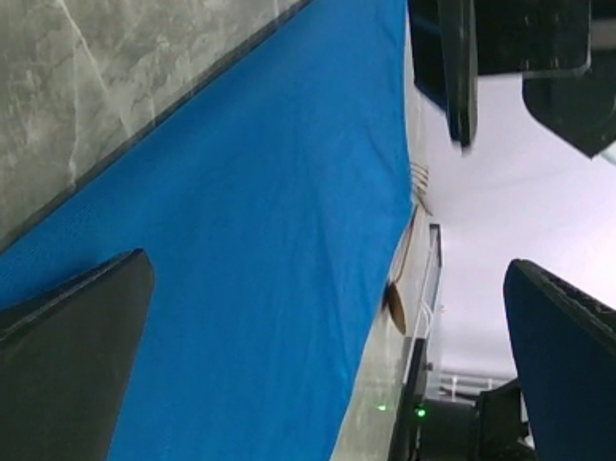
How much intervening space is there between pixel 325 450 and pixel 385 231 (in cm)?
19.1

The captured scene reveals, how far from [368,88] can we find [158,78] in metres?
0.253

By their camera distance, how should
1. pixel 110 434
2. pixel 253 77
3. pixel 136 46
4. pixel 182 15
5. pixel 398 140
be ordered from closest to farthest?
1. pixel 110 434
2. pixel 136 46
3. pixel 182 15
4. pixel 253 77
5. pixel 398 140

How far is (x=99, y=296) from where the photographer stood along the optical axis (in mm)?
124

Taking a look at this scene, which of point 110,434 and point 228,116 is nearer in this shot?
point 110,434

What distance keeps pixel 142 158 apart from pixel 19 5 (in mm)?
51

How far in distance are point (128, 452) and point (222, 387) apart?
0.184 feet

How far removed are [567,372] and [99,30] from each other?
0.128 metres

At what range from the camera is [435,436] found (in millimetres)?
613

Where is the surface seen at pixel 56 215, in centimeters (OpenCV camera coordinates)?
(-5.5, -0.3, 13.9)

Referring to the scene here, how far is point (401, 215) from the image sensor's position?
1.795 feet

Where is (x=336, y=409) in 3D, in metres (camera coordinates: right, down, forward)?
(0.017, 0.105, 0.371)

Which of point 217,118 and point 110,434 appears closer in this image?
point 110,434

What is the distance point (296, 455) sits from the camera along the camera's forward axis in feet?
1.028

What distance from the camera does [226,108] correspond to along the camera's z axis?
0.213 meters

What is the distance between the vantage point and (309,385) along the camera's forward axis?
0.326m

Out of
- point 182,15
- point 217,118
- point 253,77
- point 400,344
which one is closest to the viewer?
point 182,15

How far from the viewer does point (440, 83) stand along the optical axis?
0.185 metres

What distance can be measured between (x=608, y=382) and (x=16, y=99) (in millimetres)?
120

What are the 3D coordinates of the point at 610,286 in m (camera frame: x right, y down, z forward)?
(0.408, 0.077, 0.819)

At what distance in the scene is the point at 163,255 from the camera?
18.2 cm

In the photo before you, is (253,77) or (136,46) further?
(253,77)

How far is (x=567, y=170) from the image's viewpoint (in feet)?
2.411
